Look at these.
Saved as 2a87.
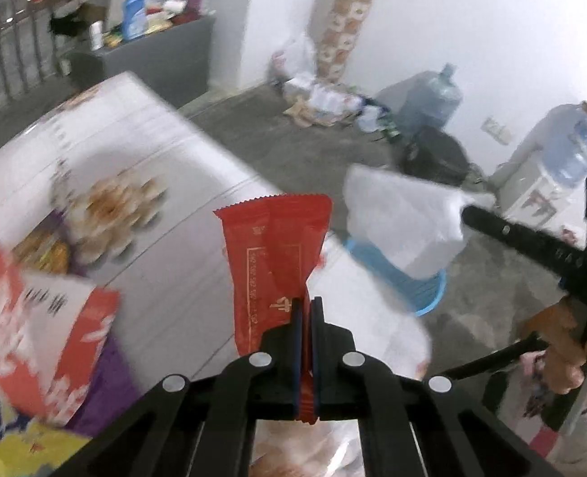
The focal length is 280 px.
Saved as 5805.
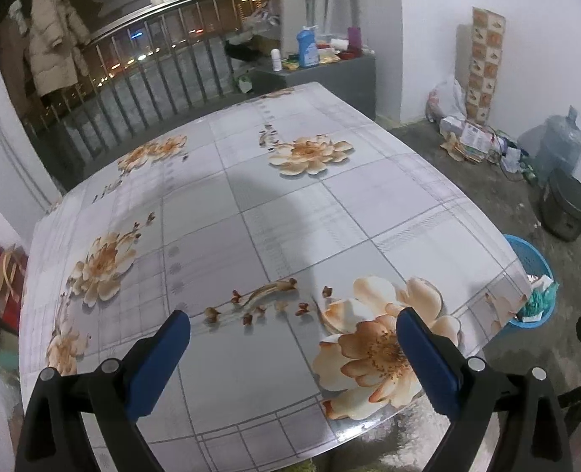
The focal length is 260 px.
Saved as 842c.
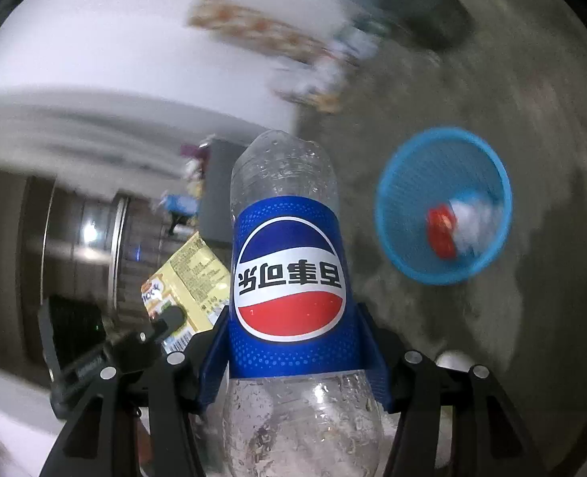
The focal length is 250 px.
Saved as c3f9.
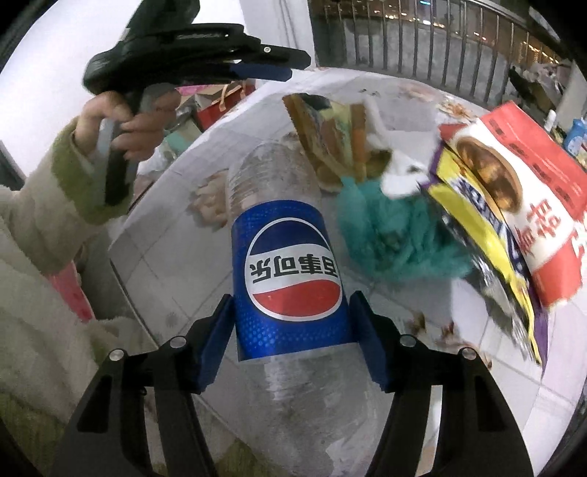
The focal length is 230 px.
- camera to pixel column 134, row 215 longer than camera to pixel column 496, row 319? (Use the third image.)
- Yes.
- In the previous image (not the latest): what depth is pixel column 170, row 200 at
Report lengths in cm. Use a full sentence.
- Pixel column 170, row 200 has a depth from the camera of 107.1 centimetres.
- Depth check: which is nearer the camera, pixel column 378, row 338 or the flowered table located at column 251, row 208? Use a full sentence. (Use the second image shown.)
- In the depth comparison of pixel column 378, row 338 and the flowered table located at column 251, row 208, the closer one is pixel column 378, row 338.
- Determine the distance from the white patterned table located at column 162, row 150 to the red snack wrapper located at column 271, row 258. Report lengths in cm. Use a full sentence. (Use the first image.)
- The segment joining the white patterned table located at column 162, row 150 and the red snack wrapper located at column 271, row 258 has a length of 21.7 centimetres.
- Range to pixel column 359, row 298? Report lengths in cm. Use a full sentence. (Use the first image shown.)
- Along the camera's viewing axis, pixel column 359, row 298 is 21.9 centimetres out.
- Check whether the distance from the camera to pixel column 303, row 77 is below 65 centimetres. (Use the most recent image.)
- Yes.
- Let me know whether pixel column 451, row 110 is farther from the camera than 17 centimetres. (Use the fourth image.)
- Yes.
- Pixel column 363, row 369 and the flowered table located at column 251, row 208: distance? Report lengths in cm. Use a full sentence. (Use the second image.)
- The vector from pixel column 363, row 369 to the flowered table located at column 251, row 208 has a length of 20.0 centimetres.
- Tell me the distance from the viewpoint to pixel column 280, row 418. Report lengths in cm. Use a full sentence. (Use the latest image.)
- Pixel column 280, row 418 lies at roughly 11.0 centimetres from the camera.
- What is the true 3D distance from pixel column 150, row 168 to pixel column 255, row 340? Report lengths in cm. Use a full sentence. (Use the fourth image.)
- The actual distance between pixel column 150, row 168 and pixel column 255, row 340 is close to 145.7 centimetres.
